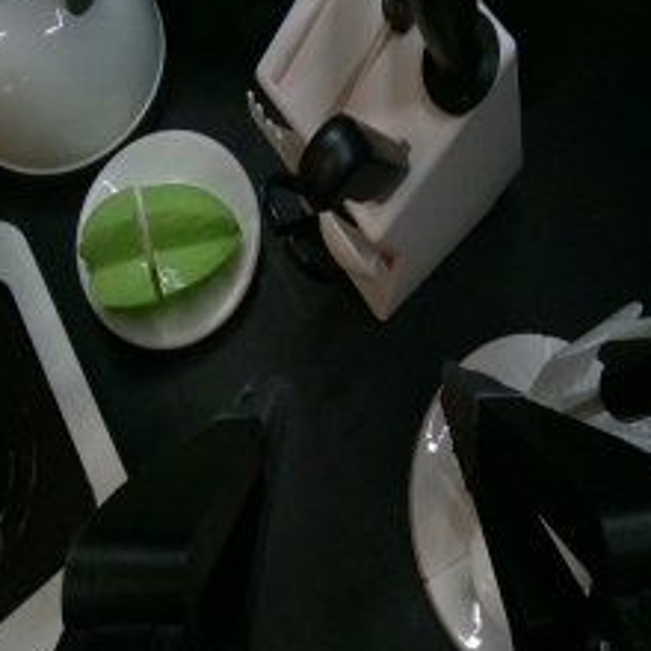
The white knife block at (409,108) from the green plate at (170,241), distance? Around 12.1 cm
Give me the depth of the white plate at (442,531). Around 21.1 cm
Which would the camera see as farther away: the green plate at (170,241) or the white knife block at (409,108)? The green plate
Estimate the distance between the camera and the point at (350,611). Around 20.9 cm
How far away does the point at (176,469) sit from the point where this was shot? Around 9.1 cm
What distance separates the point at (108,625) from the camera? Around 7.1 cm
